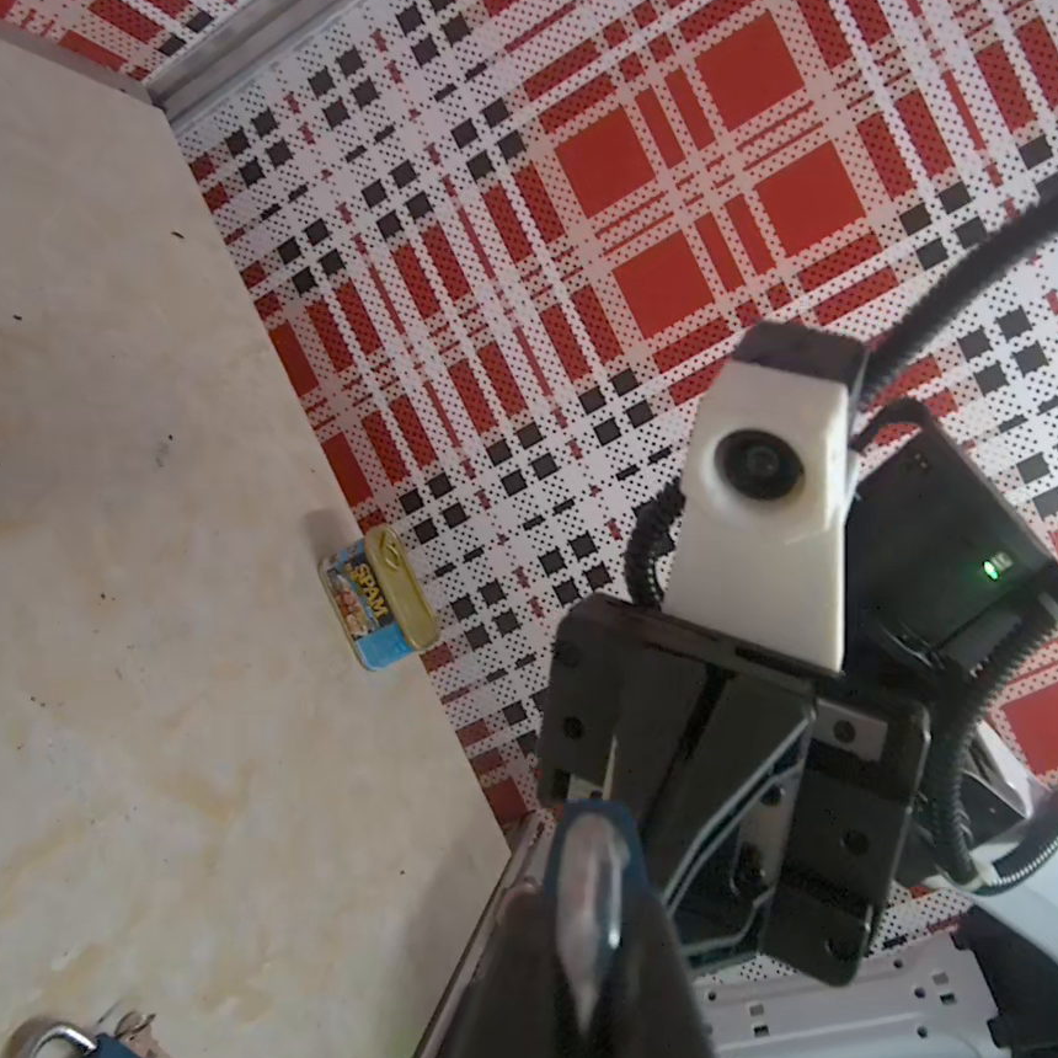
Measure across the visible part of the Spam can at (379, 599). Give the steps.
Real size ≈ 9.2 cm
Edge pixels: (355, 543), (404, 656)
Size in pixels = sqrt((404 - 355)^2 + (656 - 543)^2) = 123 px
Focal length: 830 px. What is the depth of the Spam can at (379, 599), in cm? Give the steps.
Depth = focal length * real size / size in pixels = 830 * 9.2 / 123 = 62.1 cm
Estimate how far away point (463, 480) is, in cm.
79.8
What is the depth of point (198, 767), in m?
0.47
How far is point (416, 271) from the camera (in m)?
0.78
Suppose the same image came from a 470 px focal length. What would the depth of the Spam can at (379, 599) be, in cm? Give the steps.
Depth = focal length * real size / size in pixels = 470 * 9.2 / 123 = 35.2 cm
